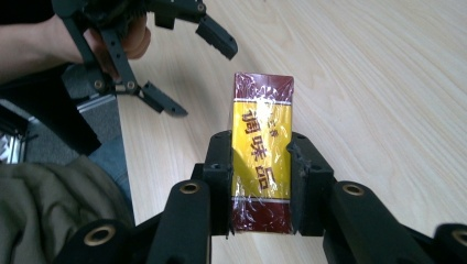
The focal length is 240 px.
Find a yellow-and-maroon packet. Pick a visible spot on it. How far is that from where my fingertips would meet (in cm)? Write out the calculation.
Where the fingertips would meet: at (252, 145), depth ≈ 11.2 cm
Yellow-and-maroon packet: at (261, 128), depth ≈ 9.5 cm
Forward = object depth - fingertip depth = 9.5 - 11.2 = -1.7 cm
Right of the fingertips ≈ 0.2 cm
Down from the fingertips ≈ -0.8 cm
Straight-line distance = √(forward² + right² + down²) = √((-1.7)² + 0.2² + (-0.8)²) = 1.9 cm
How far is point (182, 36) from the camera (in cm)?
37.2
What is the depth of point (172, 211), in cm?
6.0
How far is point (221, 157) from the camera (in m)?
0.08
